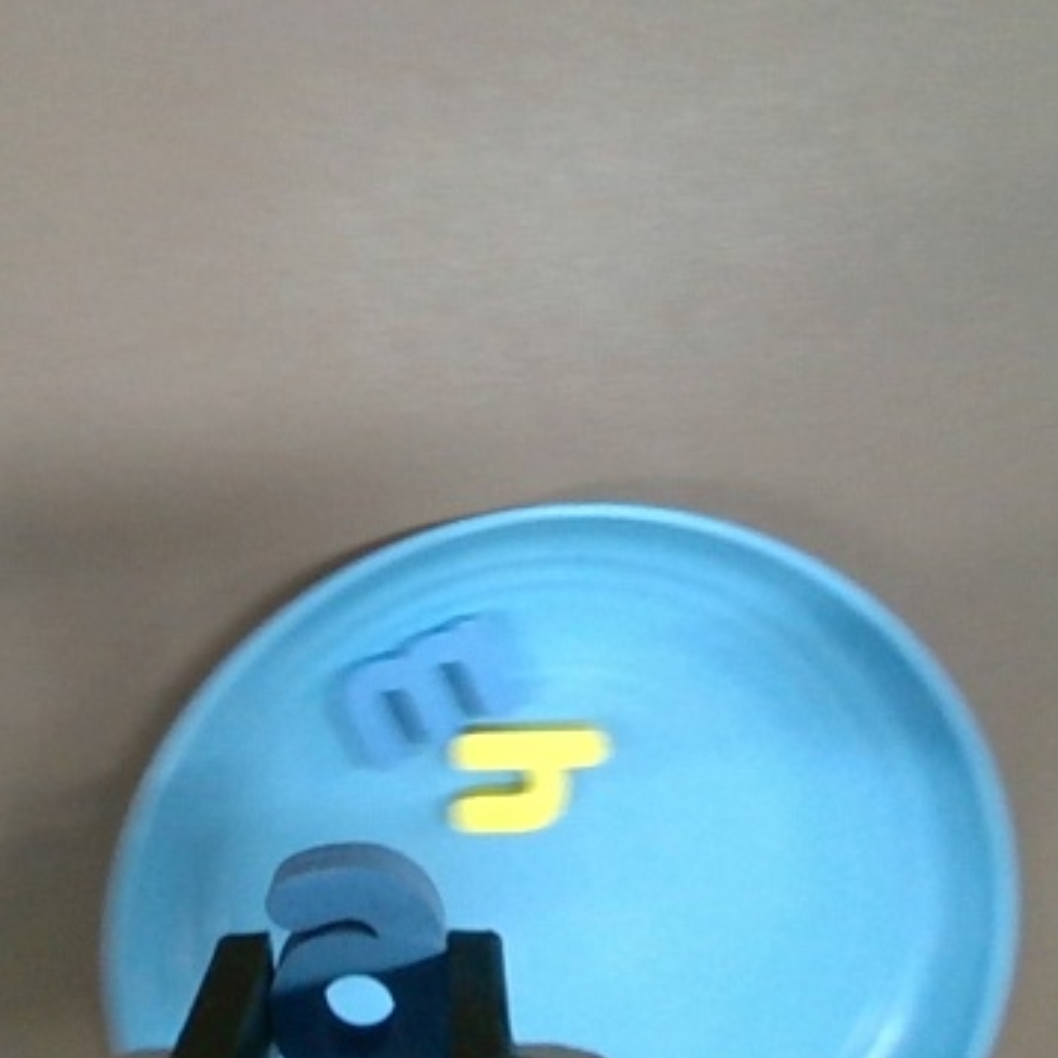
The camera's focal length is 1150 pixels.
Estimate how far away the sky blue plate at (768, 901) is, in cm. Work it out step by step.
Physical size ≈ 18.6 cm
Edges: (165, 740), (1015, 882)
Size in pixels = √((1015 − 165)² + (882 − 740)²) = 862 px
Depth = focal length × physical size / size in pixels = 1150 × 18.6 / 862 = 24.8 cm
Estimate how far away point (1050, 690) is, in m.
0.272
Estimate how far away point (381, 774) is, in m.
0.257
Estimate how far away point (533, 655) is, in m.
0.254
